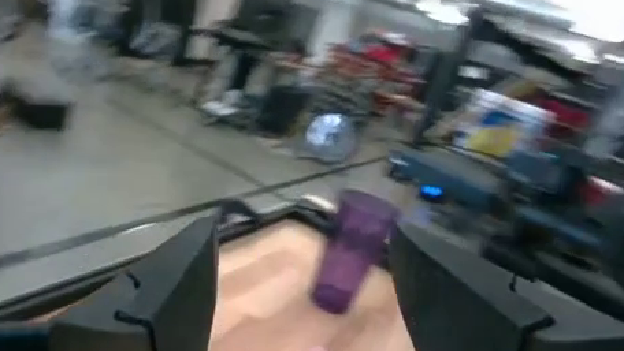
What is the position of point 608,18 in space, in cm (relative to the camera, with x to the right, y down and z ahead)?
(204.8, -109.8, 323.4)

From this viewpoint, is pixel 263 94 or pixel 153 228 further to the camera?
pixel 263 94

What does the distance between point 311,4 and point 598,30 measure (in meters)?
2.20

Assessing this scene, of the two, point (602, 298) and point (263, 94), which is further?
point (263, 94)

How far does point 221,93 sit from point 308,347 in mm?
3721

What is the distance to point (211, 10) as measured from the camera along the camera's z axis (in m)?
4.01

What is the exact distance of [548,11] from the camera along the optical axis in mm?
3370

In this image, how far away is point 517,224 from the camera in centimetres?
69.5

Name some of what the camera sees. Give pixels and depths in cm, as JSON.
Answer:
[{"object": "cup", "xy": [355, 250], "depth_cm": 55.1}]

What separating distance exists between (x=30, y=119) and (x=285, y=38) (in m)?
2.19

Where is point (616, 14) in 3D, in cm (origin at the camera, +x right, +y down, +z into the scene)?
(208.7, -111.7, 321.1)

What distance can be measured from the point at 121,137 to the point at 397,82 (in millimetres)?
2270

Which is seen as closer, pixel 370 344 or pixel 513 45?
pixel 370 344

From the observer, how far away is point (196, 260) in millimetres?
80

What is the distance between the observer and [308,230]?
694mm

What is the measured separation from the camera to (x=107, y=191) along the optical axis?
2333mm

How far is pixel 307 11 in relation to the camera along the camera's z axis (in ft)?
12.97

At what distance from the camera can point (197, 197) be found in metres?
2.57
